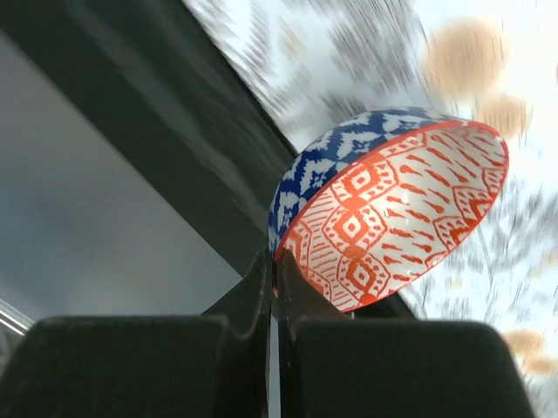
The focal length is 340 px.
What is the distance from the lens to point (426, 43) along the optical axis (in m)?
0.173

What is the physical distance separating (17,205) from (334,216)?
1.066ft

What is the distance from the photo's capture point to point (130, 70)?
216 millimetres

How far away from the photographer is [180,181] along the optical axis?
268 mm

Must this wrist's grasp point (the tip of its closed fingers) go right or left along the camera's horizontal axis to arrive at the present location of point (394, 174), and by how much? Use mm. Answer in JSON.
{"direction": "right", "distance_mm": 62}

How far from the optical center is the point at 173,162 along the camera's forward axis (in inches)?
10.11

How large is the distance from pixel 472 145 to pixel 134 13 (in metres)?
0.192

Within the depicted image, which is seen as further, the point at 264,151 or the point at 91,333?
the point at 264,151

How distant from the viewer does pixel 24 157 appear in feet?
0.946

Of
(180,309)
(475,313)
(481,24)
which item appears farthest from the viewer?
(180,309)

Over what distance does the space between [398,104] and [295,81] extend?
0.061m

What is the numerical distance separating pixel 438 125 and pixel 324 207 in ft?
0.240

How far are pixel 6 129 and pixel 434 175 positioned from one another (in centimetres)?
31.8

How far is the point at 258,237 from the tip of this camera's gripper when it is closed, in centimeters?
14.2

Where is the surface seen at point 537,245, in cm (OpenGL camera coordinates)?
(18.0, -2.3, -23.6)

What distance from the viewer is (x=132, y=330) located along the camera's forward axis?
1.30 inches

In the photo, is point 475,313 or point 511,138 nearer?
point 511,138

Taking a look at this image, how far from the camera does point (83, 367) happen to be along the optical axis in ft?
0.101

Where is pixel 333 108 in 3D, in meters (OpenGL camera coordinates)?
(0.032, 0.063, -0.205)

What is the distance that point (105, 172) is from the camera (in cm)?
28.0

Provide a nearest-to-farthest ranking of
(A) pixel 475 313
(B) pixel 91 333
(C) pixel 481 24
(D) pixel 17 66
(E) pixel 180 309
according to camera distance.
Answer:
(B) pixel 91 333, (C) pixel 481 24, (D) pixel 17 66, (A) pixel 475 313, (E) pixel 180 309

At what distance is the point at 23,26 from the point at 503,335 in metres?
0.437

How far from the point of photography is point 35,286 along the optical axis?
43.6 cm

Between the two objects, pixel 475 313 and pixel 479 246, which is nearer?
pixel 479 246

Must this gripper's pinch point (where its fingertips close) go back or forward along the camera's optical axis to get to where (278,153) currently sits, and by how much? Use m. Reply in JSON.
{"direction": "forward", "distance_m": 0.085}

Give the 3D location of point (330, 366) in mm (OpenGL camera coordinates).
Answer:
(5, -14, -31)

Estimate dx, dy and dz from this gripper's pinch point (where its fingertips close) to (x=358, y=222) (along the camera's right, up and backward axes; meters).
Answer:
(0.046, 0.014, -0.042)
